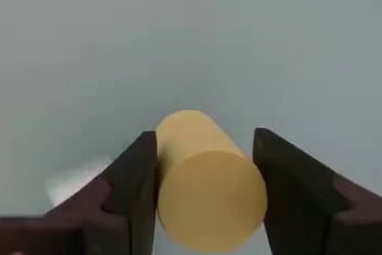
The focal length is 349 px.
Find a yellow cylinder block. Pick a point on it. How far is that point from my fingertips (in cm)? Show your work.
Where the fingertips would meet: at (201, 145), depth ≈ 10.9 cm
Yellow cylinder block: at (201, 179), depth ≈ 8.7 cm
Forward = object depth − fingertip depth = 8.7 − 10.9 = -2.2 cm
Right of the fingertips ≈ -0.2 cm
Down from the fingertips ≈ 0.5 cm
Straight-line distance = √(forward² + right² + down²) = √((-2.2)² + (-0.2)² + 0.5²) = 2.3 cm
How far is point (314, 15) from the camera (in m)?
0.179
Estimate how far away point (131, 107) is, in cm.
17.3
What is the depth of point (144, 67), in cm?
17.4
